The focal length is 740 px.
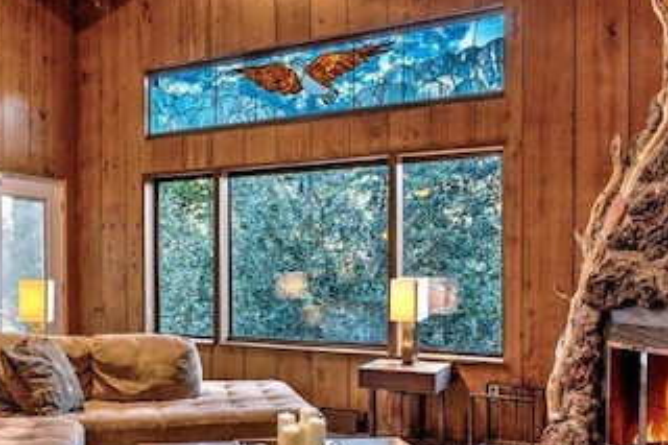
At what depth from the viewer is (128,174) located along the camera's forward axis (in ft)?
19.8

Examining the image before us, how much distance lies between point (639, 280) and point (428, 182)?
5.41 ft

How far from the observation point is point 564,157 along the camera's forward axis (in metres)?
4.81

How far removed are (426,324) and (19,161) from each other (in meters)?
3.42

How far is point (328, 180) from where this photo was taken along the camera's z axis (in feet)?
18.0

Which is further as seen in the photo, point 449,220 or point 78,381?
point 449,220

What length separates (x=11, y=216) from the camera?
5.72 m

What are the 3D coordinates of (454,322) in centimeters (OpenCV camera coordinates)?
(77, 67, 510)

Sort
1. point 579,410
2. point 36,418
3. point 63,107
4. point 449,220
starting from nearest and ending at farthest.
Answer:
point 36,418, point 579,410, point 449,220, point 63,107

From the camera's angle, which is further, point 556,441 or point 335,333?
point 335,333

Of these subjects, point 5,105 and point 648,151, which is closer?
point 648,151

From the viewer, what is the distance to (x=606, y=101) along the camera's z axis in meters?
4.74

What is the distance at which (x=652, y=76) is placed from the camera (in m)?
4.66

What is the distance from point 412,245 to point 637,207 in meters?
1.61

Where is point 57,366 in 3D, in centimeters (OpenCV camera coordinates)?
(-145, 76, 369)

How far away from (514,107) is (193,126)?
2417 millimetres

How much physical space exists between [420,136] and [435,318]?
4.02 ft

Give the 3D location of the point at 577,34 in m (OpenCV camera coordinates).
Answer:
(1.43, -1.13, 4.81)

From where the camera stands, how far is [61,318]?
605 cm

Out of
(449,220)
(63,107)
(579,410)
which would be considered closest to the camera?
(579,410)

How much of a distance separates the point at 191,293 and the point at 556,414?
2.91 metres

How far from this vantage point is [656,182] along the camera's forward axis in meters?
3.89

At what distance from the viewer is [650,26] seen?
465cm
